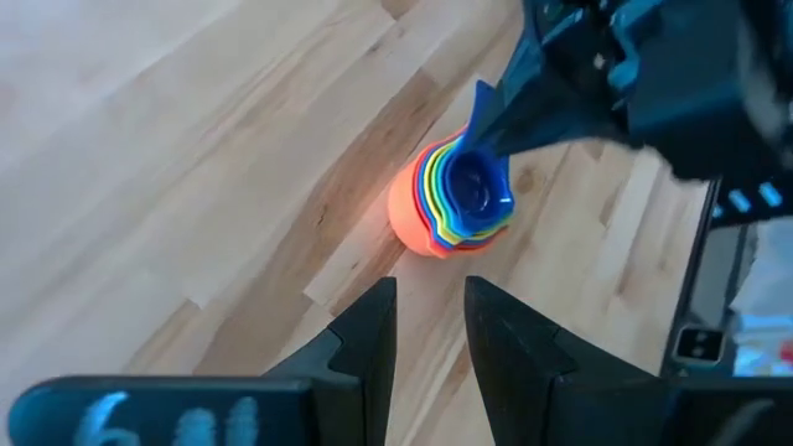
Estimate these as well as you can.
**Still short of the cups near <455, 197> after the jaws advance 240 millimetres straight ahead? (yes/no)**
No

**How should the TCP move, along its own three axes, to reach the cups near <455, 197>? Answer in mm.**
Right by 28 millimetres / down by 21 millimetres / forward by 173 millimetres

